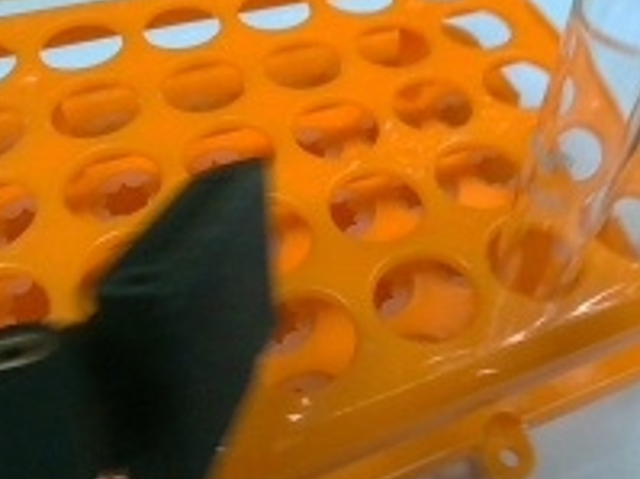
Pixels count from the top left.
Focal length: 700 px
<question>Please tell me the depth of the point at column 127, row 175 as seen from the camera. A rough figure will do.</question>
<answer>14 cm</answer>
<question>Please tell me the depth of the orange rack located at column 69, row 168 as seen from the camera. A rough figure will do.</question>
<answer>14 cm</answer>
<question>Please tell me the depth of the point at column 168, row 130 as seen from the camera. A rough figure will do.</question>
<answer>15 cm</answer>
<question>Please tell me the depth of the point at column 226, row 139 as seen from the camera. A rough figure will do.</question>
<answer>15 cm</answer>
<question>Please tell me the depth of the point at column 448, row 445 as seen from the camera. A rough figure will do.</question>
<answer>14 cm</answer>
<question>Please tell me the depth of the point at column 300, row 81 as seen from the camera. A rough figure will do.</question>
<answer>16 cm</answer>
